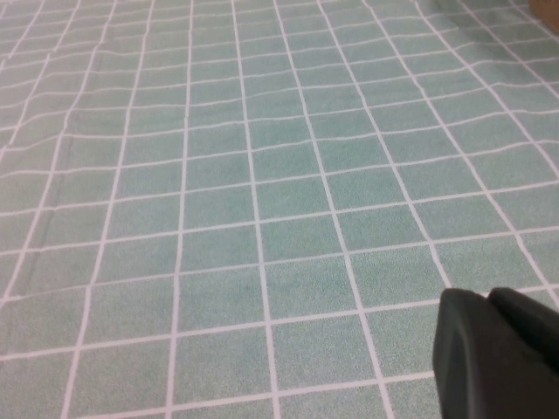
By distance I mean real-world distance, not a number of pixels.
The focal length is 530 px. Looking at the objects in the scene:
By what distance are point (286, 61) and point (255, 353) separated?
0.29m

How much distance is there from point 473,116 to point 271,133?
0.14m

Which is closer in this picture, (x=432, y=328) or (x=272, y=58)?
(x=432, y=328)

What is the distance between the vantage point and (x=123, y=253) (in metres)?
0.29

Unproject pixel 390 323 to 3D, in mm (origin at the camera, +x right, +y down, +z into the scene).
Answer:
(54, 50, 248)

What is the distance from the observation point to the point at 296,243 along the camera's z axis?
0.29 metres

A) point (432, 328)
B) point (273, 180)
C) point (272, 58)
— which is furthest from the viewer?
point (272, 58)

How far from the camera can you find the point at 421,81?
0.41 m

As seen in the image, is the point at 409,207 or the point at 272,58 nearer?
the point at 409,207

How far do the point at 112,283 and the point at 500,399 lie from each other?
0.24 metres

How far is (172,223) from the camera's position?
311mm

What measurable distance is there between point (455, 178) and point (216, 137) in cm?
16.4

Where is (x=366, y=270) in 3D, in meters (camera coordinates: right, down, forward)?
(0.047, 0.028, 0.274)

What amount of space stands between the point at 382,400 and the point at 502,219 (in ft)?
0.43

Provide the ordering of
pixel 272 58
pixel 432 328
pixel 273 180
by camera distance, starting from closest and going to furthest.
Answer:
pixel 432 328 → pixel 273 180 → pixel 272 58

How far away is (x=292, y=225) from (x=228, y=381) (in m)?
0.10

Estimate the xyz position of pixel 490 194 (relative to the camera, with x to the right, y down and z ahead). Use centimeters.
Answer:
(12.5, -1.3, 31.0)

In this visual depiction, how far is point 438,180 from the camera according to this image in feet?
1.06

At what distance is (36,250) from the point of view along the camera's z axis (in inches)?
11.88

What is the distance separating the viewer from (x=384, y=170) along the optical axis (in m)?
0.33

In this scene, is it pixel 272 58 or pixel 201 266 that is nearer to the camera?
pixel 201 266

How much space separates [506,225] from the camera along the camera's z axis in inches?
11.40

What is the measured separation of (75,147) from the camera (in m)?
0.38
